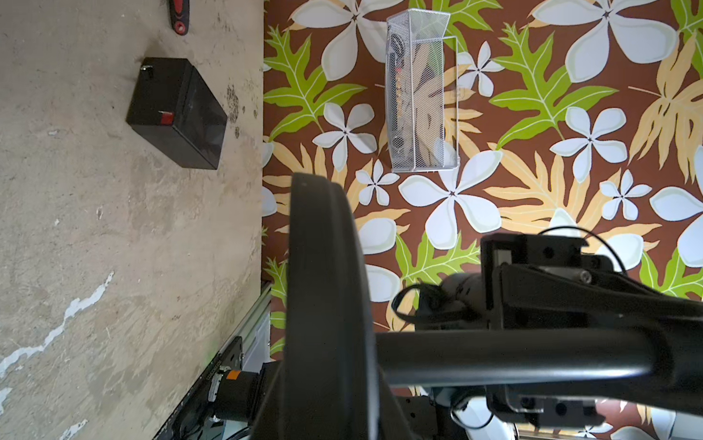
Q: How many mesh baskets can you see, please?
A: Just one
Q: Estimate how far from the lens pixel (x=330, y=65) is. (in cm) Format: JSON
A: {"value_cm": 70.6}
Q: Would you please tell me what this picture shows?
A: Dark robot or gripper parts extend over a scene with a brown floral covering holding a wire mesh basket, beside a worn beige surface with a black box-shaped object on it.
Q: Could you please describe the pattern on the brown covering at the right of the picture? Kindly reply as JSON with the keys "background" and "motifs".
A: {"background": "brown", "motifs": ["white flowers", "green leaves", "tan leaves"]}
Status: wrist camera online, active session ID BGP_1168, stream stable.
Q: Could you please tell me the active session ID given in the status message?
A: BGP_1168
